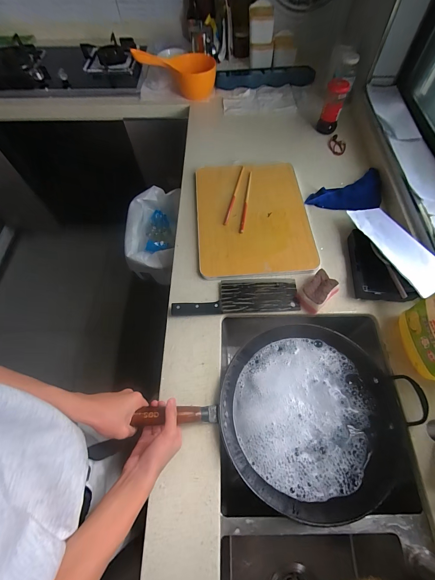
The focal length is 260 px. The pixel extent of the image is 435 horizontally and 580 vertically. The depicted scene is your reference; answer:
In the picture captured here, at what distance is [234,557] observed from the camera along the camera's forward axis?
55.1cm

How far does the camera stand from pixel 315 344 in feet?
1.950

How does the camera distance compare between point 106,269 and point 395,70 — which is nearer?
point 395,70

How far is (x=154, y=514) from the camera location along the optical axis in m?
0.430

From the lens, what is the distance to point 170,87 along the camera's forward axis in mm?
1048

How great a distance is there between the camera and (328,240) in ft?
2.263

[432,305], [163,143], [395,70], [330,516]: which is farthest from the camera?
[163,143]

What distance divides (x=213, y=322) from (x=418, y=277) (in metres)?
0.479

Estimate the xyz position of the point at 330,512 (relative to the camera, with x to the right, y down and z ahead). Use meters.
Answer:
(0.190, 0.375, 0.418)

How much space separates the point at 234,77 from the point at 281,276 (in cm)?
95.4

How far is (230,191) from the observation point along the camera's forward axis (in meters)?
0.760

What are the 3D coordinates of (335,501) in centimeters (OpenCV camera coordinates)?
(21.0, 37.4, 43.8)

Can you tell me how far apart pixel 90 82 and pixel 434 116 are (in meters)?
1.306

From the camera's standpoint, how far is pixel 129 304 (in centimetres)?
205.4

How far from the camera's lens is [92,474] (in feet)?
1.437

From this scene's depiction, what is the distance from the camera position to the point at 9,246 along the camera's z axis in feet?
5.456

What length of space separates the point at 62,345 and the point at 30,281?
0.491 m

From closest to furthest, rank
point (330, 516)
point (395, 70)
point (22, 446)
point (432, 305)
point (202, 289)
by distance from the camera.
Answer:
point (22, 446) → point (330, 516) → point (432, 305) → point (202, 289) → point (395, 70)

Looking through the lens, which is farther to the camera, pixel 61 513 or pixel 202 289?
pixel 202 289

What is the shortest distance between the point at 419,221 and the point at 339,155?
1.115 feet

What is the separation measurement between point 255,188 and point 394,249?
398mm

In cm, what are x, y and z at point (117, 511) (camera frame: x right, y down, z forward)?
(-12.9, 29.2, 34.2)

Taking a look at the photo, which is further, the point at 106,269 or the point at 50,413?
the point at 106,269
